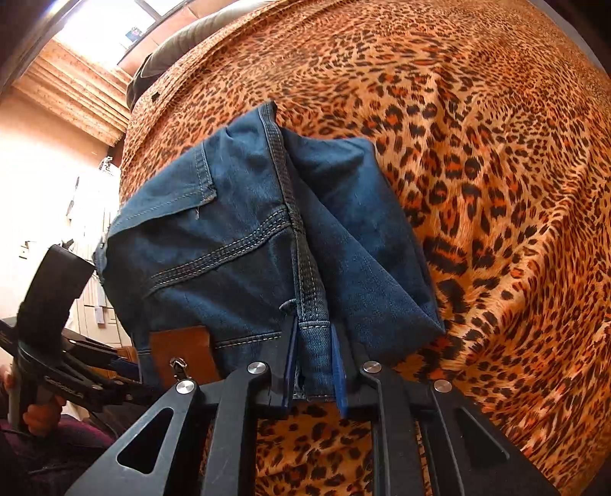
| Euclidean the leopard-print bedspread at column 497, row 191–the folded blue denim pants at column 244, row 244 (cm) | 17.5 |
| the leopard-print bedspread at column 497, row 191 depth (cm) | 12.5 |
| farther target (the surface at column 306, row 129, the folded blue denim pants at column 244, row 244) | surface at column 306, row 129 |
